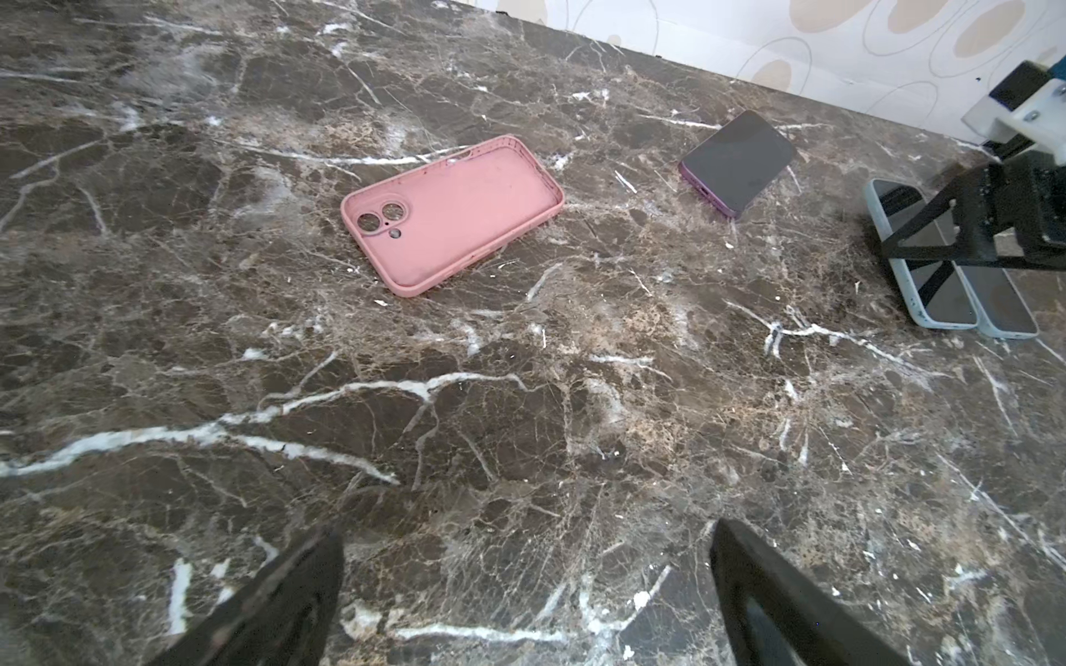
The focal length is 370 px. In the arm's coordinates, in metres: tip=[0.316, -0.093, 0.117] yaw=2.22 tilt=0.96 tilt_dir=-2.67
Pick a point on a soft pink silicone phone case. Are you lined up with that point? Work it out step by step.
Soft pink silicone phone case: pixel (472, 200)
Where the gripper would land if lowered straight down: (471, 544)
Error right in the image ~ -0.013 m
Error up in the image ~ 0.207 m
Image right, in the arm's axes = (cos(yaw), sin(yaw)) = (cos(2.22), sin(2.22)) = (-0.605, 0.797)
Image up, in the arm's axes = (-sin(yaw), cos(yaw)) = (-0.797, -0.605)
Move = error right * image right + error up * image up = -0.013 * (-0.605, 0.797) + 0.207 * (-0.797, -0.605) = (-0.157, -0.136) m
Target = tip + move = (0.316, -0.093) + (-0.157, -0.136) = (0.159, -0.229) m
Distance to move = sqrt((-0.157)**2 + (-0.136)**2) = 0.208 m
Lined up (within 0.02 m)? 0.208 >= 0.02, so no
